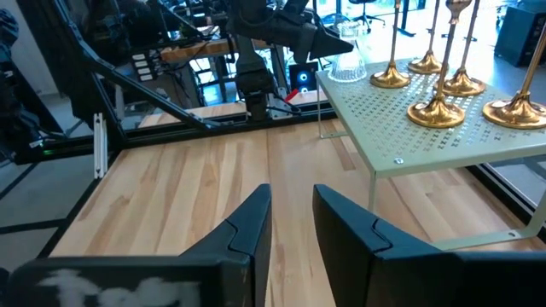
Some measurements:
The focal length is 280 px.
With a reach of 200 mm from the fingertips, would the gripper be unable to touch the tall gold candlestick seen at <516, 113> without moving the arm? Yes.
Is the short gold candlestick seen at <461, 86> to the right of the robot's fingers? Yes.
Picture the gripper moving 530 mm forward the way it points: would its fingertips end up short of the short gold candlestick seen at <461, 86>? No.
